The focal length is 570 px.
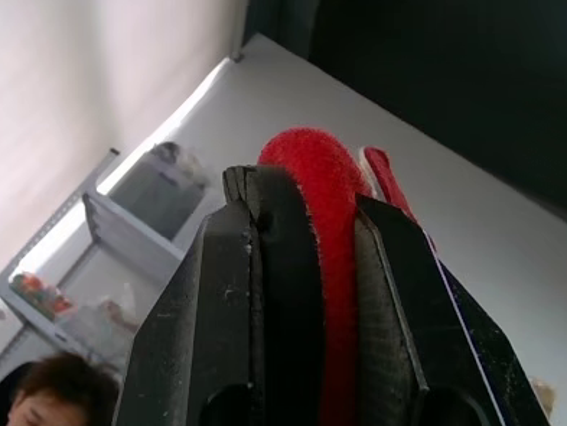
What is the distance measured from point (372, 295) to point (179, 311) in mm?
25

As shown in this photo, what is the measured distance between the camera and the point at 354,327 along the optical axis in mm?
81

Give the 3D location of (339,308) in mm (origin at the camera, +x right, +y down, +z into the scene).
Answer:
(8, 13, 80)

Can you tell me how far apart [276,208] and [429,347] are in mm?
31

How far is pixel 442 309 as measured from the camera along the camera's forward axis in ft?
0.23

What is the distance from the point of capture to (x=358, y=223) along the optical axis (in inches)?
3.38

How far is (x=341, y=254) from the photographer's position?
83mm

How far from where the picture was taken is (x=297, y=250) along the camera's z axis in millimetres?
82

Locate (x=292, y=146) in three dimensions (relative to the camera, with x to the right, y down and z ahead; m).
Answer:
(0.001, -0.012, 0.100)

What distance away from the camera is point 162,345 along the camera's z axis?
0.220ft

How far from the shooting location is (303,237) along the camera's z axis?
0.08 m

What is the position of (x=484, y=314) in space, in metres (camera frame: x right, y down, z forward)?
(0.025, 0.012, 0.073)

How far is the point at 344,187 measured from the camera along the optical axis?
91 mm

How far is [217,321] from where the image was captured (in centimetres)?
6.6
